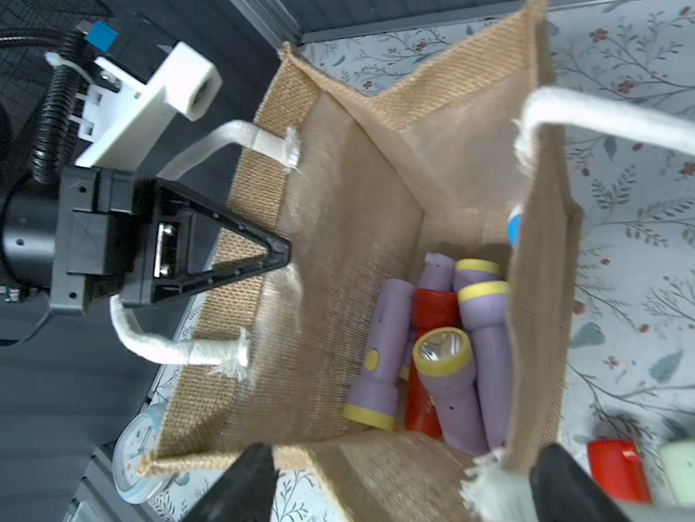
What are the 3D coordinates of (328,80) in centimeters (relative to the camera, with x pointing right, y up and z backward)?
(-1.0, 10.3, -23.8)

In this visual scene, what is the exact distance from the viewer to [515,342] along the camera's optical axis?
136mm

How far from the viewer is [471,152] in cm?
24.6

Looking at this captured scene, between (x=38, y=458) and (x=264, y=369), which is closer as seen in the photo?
(x=264, y=369)

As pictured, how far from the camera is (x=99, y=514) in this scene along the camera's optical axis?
0.618 meters

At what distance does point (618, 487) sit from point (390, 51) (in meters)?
0.573

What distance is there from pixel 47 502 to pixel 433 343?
25.75 inches

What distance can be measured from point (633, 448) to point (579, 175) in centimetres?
23.6

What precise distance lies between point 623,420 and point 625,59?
34.0 cm

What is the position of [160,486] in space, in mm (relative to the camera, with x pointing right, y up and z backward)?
(-229, -264, -546)

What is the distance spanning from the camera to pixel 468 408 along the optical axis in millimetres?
291

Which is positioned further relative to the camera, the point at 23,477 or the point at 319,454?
the point at 23,477

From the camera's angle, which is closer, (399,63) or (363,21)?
(399,63)

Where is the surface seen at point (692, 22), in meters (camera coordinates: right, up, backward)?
(0.350, 0.226, -0.335)

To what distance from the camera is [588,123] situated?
13.4 centimetres

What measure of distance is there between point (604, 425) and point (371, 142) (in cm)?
28.5

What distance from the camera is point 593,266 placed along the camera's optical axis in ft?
1.080

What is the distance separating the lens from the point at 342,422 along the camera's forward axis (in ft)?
1.064

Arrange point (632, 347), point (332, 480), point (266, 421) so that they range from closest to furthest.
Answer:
point (332, 480) → point (266, 421) → point (632, 347)

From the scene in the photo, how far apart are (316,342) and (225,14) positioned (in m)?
0.627

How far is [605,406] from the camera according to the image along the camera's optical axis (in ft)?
0.964

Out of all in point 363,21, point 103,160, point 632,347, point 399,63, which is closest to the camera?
point 103,160

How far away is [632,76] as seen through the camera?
0.355 metres
